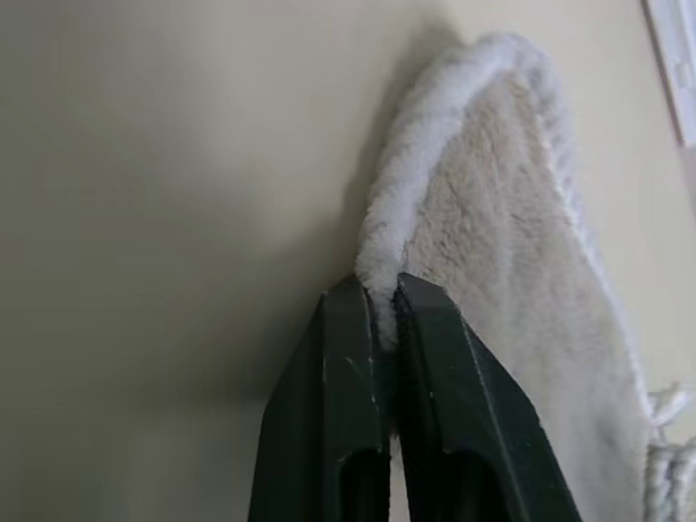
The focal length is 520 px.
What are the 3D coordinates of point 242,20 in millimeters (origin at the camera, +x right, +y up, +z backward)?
(-17, 38, -81)

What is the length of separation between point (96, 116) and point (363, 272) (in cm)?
4.7

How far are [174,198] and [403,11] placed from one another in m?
0.07

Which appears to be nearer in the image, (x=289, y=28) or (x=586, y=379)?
(x=289, y=28)

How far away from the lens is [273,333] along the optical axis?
83mm

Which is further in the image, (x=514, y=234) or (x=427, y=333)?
(x=514, y=234)

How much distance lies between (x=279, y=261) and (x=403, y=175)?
0.03 m

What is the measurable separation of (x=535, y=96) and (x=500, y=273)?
0.05 metres

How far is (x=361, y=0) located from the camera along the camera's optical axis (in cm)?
10.2

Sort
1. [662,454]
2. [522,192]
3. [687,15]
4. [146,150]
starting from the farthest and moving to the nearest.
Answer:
[687,15] > [662,454] > [522,192] > [146,150]

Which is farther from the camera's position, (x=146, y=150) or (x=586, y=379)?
(x=586, y=379)

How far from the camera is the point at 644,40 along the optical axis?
0.41m

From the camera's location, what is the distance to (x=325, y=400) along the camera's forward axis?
0.06m

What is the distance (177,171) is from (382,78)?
0.165 ft

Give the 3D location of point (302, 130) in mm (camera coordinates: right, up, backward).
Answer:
(-8, 23, -89)

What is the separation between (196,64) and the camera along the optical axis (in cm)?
7.4

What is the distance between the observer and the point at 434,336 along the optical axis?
2.86 inches

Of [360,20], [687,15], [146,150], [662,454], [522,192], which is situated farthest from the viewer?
[687,15]

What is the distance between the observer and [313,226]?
0.09m

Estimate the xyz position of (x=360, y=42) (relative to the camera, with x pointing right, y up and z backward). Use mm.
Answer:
(2, 43, -100)

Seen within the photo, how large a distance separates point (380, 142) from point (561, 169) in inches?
2.87

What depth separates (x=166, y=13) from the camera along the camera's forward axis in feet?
0.23

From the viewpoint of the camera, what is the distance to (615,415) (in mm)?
177
